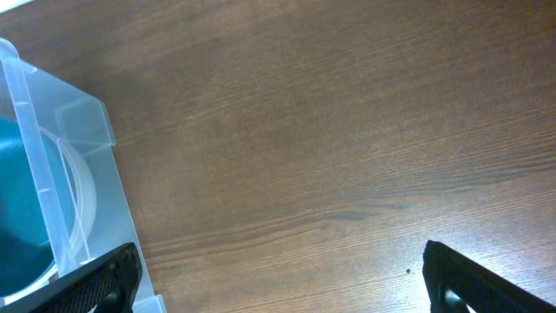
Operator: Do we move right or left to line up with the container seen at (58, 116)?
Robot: Left
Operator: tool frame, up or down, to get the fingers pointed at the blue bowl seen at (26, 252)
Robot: Down
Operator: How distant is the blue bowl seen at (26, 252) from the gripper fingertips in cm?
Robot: 41.8 centimeters
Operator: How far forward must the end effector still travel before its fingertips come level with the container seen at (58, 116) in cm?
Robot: 21.8 centimeters
